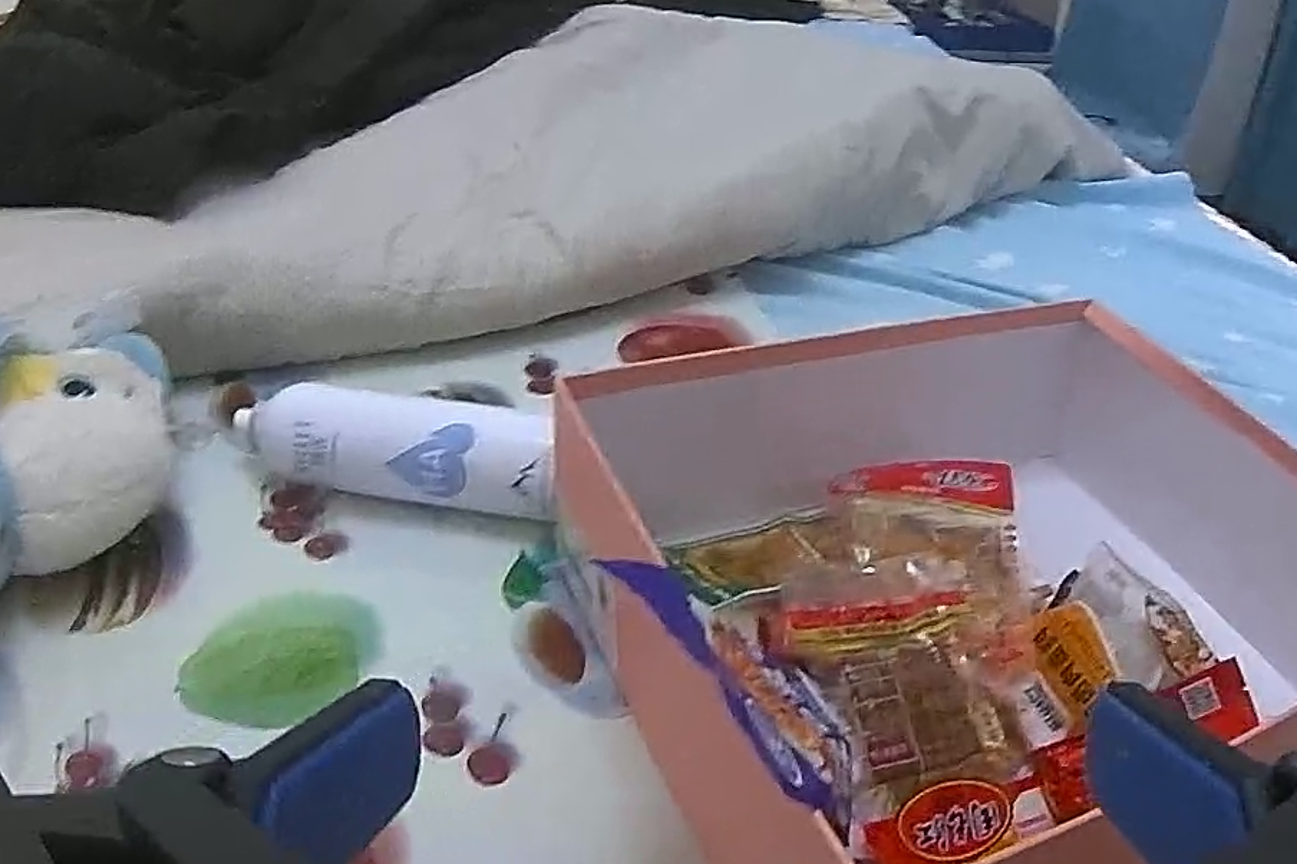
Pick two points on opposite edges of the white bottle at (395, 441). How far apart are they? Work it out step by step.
True size ~ 5.8 cm
Edges: (388, 498), (402, 394)
Size in pixels = sqrt((402 - 388)**2 + (498 - 394)**2) = 105 px
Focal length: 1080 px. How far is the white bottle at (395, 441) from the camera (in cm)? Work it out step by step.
Depth = focal length * true size / size in pixels = 1080 * 5.8 / 105 = 59.7 cm
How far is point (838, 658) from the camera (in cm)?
45.0
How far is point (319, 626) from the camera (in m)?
0.504
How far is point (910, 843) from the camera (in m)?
0.410
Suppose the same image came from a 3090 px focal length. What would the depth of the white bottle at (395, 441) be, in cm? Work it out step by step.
Depth = focal length * true size / size in pixels = 3090 * 5.8 / 105 = 170.7 cm
